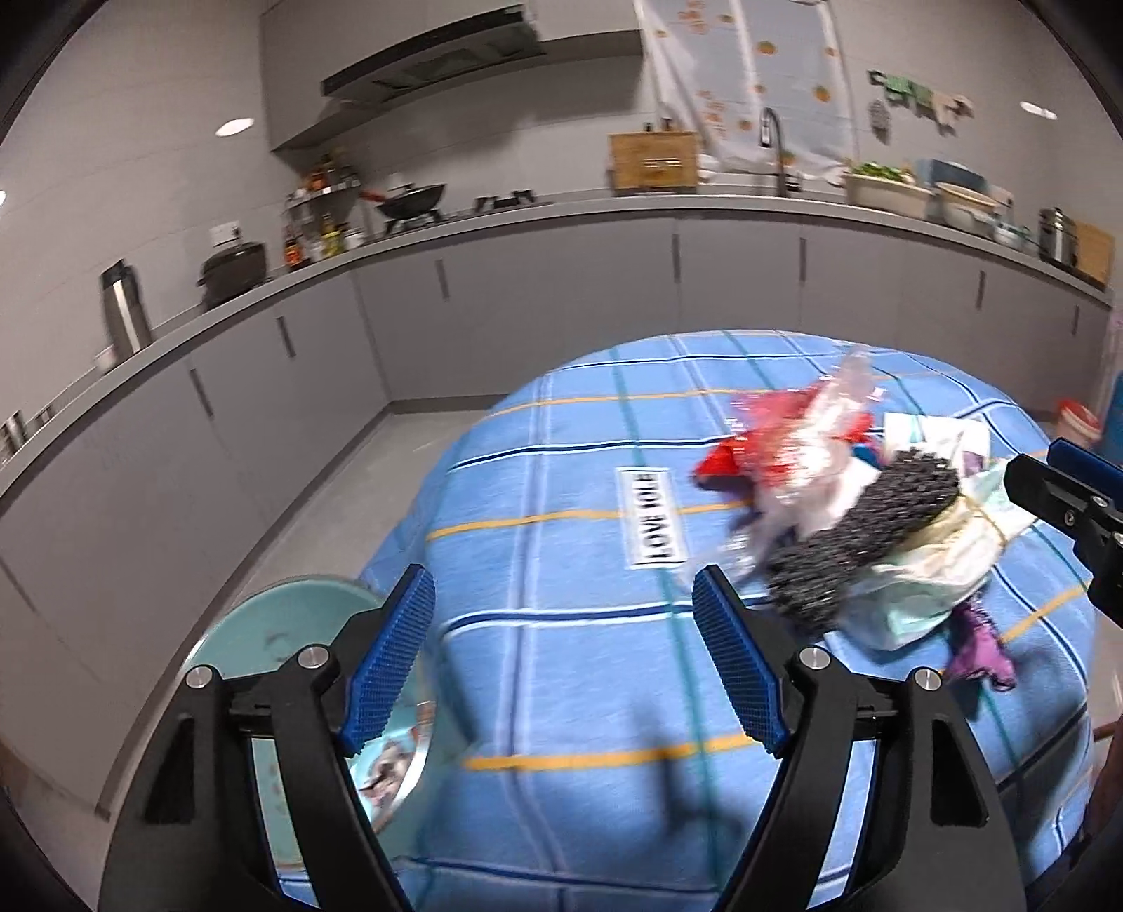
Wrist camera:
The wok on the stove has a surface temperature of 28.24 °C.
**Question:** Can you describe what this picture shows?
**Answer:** A black gripper with blue pads reaches over a table with a blue checked cloth and a pile of crumpled items, in a kitchen with grey cabinets.

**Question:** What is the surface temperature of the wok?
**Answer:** The wok's surface temperature is 28.24 °C.

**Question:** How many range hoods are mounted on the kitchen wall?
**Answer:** There is one range hood.

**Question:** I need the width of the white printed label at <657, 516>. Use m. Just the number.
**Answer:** 0.036

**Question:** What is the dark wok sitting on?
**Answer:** The wok is sitting on the stove on the kitchen counter.

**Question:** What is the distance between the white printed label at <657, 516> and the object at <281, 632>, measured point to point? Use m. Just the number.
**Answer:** 0.314

